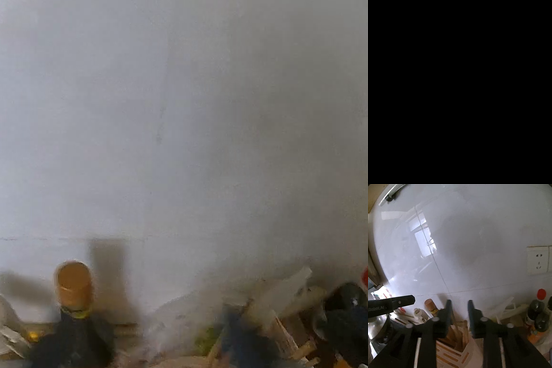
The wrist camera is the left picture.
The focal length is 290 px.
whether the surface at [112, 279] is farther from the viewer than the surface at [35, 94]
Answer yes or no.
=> Yes.
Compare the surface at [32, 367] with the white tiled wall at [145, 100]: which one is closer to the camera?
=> surface at [32, 367]
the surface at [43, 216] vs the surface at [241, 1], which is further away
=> surface at [43, 216]
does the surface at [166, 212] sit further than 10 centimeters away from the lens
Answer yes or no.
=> Yes.
